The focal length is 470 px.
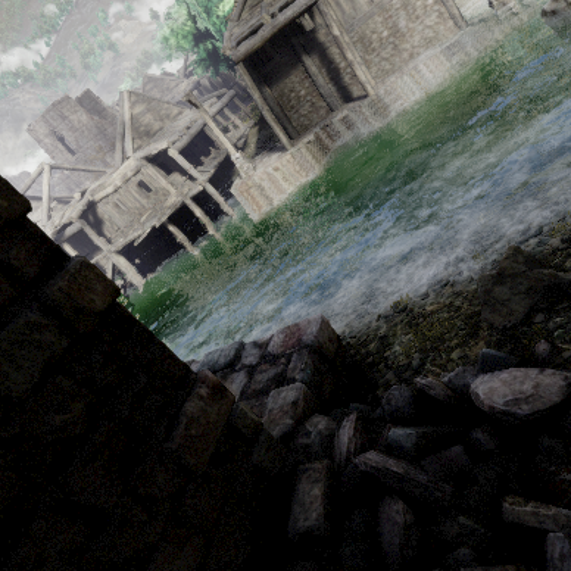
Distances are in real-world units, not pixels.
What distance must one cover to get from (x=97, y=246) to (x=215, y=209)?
9224mm

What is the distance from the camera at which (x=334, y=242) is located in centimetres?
1453

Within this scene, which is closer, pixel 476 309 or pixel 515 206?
pixel 476 309

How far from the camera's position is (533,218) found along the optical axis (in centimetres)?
758

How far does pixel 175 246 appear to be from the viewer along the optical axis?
30224 mm

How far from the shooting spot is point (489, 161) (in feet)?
37.9

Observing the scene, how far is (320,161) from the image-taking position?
23.0 metres

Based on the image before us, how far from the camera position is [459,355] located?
219 inches

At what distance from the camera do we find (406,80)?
20321 millimetres

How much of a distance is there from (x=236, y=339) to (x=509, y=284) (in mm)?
8910

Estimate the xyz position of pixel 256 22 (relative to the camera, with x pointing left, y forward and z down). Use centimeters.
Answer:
(123, 2109, -1179)

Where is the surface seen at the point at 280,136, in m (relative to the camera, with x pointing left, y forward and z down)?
(0.19, 22.94, -7.31)

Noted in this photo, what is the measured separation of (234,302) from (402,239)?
282 inches

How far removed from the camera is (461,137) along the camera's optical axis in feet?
46.8

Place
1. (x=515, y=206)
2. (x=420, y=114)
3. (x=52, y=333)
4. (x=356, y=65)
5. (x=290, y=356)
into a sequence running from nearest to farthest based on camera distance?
(x=52, y=333)
(x=290, y=356)
(x=515, y=206)
(x=420, y=114)
(x=356, y=65)

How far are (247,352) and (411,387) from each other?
2.45 m

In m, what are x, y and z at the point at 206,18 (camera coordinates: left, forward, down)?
(6.74, 41.77, -23.46)

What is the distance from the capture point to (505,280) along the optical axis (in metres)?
5.78

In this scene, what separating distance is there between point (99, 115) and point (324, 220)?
41.6 metres

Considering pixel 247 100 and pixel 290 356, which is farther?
pixel 247 100

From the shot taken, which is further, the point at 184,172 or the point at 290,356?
the point at 184,172

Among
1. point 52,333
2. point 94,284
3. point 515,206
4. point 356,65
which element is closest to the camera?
point 52,333

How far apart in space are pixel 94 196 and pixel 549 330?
30474 millimetres
